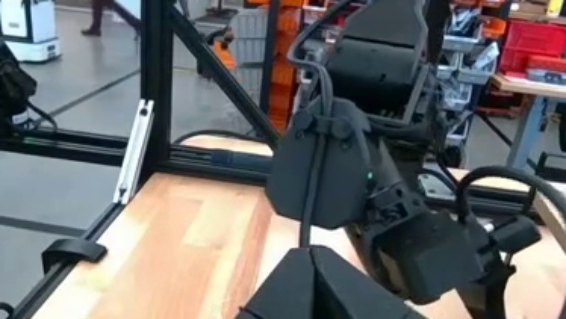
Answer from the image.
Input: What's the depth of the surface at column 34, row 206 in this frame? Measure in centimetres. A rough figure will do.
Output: I'd say 210 centimetres.
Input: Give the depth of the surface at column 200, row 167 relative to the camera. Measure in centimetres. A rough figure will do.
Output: Depth: 70 centimetres.
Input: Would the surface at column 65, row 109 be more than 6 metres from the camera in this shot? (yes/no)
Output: No.
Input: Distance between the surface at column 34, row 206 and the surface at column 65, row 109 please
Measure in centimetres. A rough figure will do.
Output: About 104 centimetres.
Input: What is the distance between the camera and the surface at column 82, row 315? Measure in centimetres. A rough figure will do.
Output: I'd say 42 centimetres.
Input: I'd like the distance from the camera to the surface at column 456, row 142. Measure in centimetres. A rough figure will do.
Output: Maybe 235 centimetres.
